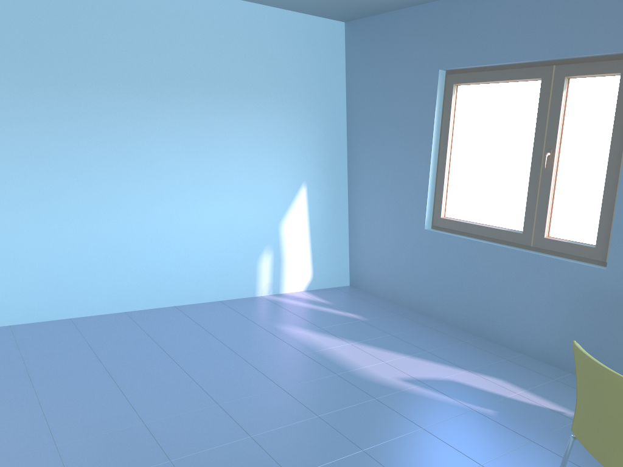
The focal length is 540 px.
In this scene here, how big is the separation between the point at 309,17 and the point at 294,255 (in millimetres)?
2164

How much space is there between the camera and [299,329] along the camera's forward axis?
157 inches

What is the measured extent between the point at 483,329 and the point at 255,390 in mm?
1887

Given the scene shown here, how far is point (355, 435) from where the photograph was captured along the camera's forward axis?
259cm

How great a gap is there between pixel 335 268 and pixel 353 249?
25 centimetres

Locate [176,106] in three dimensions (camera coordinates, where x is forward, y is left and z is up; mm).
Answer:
(4215, 1057, 991)

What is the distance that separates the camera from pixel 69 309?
394cm

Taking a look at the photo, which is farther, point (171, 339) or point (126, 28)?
point (126, 28)

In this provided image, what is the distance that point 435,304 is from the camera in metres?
4.38

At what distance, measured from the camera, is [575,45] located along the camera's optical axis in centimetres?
332

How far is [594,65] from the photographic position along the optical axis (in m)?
3.28

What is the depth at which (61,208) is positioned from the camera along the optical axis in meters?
3.80

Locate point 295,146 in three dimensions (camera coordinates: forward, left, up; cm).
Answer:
(487, 14, 78)

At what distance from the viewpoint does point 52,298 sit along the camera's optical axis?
3872 mm

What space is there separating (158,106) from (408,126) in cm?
202

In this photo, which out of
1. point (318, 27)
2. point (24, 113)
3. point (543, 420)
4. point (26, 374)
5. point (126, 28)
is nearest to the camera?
point (543, 420)

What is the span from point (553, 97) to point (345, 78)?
7.05 feet

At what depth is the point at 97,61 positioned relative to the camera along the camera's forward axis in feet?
12.7

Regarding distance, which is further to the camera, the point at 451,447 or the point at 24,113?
the point at 24,113

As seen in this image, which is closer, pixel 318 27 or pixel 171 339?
pixel 171 339

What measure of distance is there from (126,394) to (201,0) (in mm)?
3068

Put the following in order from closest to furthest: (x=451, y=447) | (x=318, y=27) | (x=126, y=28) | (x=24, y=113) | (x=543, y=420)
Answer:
(x=451, y=447)
(x=543, y=420)
(x=24, y=113)
(x=126, y=28)
(x=318, y=27)

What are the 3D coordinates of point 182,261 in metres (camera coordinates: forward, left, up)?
(4.33, 1.04, -0.22)
